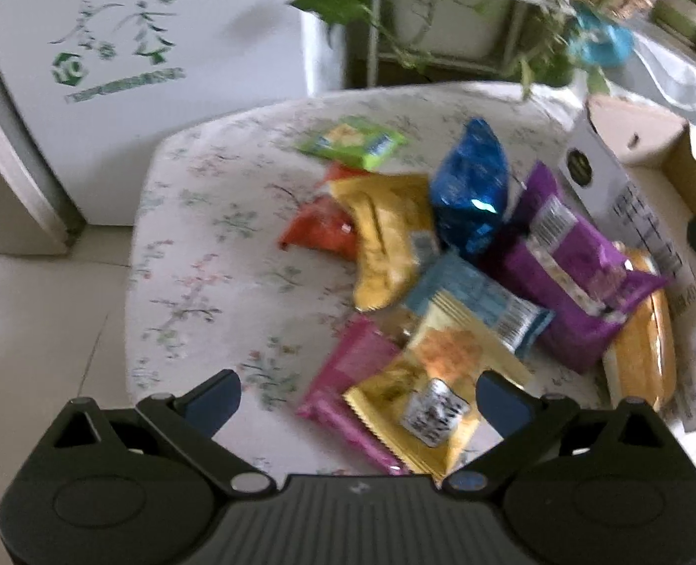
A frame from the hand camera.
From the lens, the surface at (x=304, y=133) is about 0.36 meters away.
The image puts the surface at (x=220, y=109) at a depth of 0.41 meters.
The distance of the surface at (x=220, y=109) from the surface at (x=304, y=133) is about 0.14 meters.
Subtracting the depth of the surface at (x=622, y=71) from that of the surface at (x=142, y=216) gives -0.07 meters.
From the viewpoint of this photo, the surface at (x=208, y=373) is 0.21 meters away.
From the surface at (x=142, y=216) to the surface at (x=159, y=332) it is 0.13 meters.
